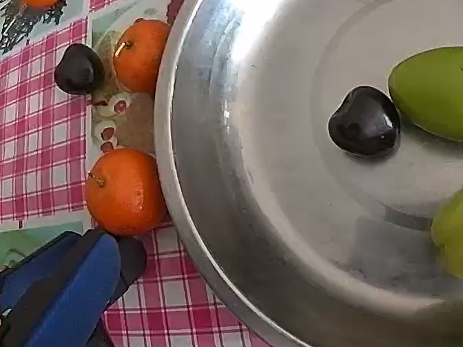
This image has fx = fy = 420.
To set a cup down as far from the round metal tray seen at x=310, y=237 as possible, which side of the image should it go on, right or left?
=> Left
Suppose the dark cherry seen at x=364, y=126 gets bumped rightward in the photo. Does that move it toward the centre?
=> No
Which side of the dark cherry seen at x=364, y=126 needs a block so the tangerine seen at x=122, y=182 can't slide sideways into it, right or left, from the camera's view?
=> Left
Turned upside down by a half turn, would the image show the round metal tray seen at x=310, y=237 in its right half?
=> No
